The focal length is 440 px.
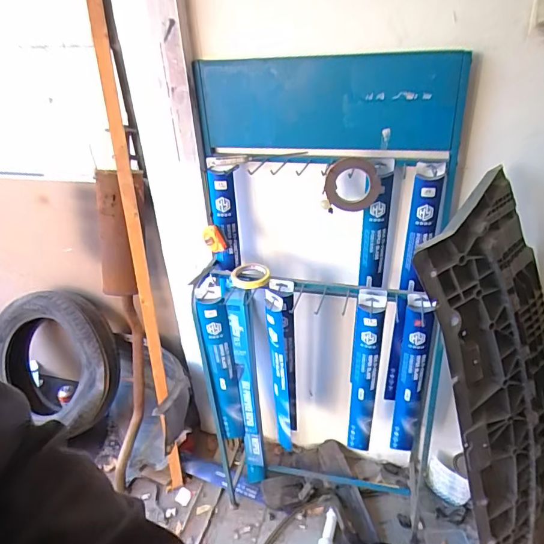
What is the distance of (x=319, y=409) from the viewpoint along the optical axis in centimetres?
151.5

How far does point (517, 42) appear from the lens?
858 mm

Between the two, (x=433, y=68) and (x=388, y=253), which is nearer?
(x=433, y=68)

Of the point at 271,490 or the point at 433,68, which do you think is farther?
the point at 271,490

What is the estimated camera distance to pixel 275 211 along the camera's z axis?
1116 millimetres

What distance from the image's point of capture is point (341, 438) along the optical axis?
1.561 m

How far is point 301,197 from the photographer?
1.046 meters

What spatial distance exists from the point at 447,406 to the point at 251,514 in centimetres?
73.3

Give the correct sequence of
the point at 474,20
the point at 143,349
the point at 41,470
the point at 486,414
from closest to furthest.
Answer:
the point at 41,470 → the point at 474,20 → the point at 486,414 → the point at 143,349

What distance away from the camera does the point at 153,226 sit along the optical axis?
1.372m

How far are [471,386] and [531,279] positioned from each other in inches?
11.18

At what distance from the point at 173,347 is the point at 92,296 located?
1.192 feet

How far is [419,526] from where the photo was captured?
1.381 metres

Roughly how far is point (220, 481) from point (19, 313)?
96.7cm

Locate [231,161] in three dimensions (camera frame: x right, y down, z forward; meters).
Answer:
(-0.096, -0.263, 1.045)

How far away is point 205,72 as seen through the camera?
3.208ft

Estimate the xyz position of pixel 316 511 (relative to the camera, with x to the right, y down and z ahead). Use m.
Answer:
(0.145, 0.785, 1.446)

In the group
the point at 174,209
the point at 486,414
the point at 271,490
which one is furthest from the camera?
the point at 271,490

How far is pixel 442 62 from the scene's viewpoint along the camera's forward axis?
884 millimetres

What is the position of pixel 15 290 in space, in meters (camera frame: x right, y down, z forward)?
(-1.029, 0.073, 1.767)

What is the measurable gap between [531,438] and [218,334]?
0.833 m

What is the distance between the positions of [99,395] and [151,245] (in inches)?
24.11

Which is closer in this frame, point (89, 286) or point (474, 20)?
point (474, 20)
